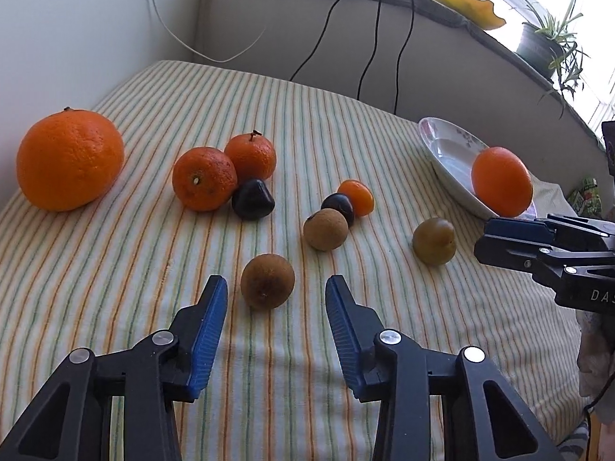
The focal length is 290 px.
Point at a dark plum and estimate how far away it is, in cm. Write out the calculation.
Pixel: (252, 199)
Endpoints: (234, 211), (269, 191)
Size in pixels = √((269 − 234)² + (211 − 191)²) = 40 px
Real size ≈ 2.4 cm
Distance = focal length × real size ÷ size in pixels = 290 × 2.4 ÷ 40 = 17.4 cm
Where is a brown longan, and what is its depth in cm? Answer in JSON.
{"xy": [325, 228], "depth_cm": 16.0}
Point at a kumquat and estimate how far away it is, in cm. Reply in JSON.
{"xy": [357, 196], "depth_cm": 19.4}
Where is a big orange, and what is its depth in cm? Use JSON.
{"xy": [69, 158], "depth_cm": 12.3}
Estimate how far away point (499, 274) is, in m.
0.191
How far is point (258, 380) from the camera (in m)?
0.111
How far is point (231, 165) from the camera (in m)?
0.170
